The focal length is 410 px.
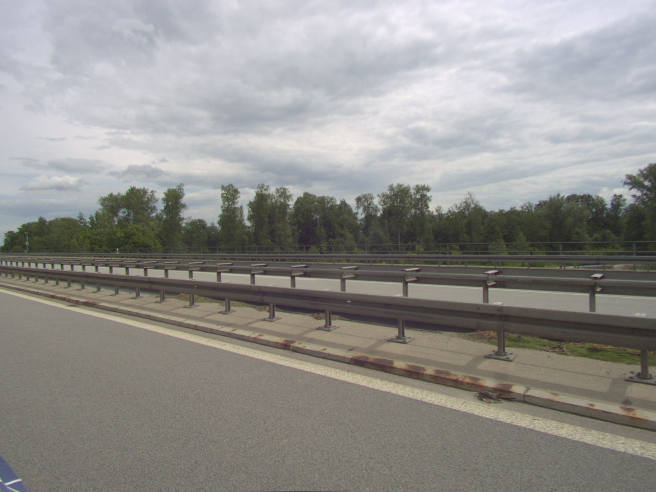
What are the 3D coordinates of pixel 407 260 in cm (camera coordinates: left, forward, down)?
(-406, 2133, 72)

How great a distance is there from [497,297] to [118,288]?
9.56 metres

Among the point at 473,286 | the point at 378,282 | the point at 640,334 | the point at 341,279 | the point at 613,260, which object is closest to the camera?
the point at 640,334

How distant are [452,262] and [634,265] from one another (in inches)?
266

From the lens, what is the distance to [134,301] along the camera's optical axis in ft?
34.6

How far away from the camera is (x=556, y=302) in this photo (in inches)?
342

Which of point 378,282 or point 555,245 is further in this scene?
point 555,245

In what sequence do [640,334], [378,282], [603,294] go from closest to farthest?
1. [640,334]
2. [603,294]
3. [378,282]

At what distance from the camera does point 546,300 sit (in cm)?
917

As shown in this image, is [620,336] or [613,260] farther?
[613,260]

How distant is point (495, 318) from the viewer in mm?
4723

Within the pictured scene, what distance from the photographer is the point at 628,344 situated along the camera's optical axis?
13.0 ft

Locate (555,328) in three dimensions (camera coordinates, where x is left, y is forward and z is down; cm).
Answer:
(-232, 434, 82)

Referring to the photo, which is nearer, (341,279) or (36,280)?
(341,279)

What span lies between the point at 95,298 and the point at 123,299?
1300 mm

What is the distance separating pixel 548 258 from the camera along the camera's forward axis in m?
17.3

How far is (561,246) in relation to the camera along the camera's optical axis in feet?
59.9

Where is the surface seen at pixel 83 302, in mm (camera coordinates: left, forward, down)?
(6911, 11187, 1549)

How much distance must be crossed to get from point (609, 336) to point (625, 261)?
14.5 metres

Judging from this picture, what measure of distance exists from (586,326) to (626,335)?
309mm

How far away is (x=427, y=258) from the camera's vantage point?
20664 millimetres

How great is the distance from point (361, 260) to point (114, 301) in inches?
572

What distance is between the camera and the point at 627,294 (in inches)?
218
